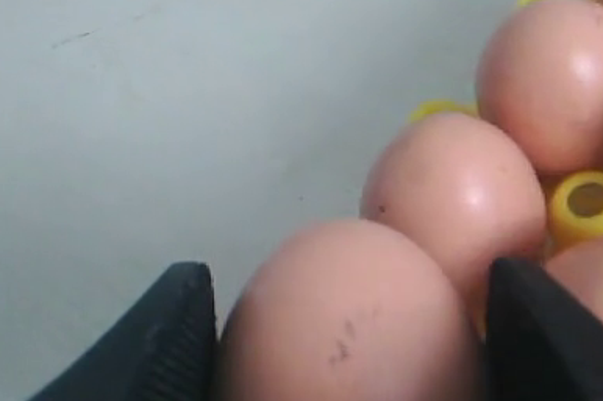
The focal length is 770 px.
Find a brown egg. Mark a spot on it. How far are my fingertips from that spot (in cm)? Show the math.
Where the fingertips would meet: at (349, 318), depth: about 12.0 cm
Brown egg: at (350, 383), depth: about 9.5 cm
Forward = object depth - fingertip depth = 9.5 - 12.0 = -2.5 cm
Right of the fingertips: about 0.0 cm
Down from the fingertips: about 0.1 cm
Total distance = sqrt(forward^2 + right^2 + down^2) = sqrt((-2.5)^2 + 0.0^2 + 0.1^2) = 2.5 cm
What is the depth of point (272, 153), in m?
0.292
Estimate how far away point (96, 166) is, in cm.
33.2
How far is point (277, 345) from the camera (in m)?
0.101
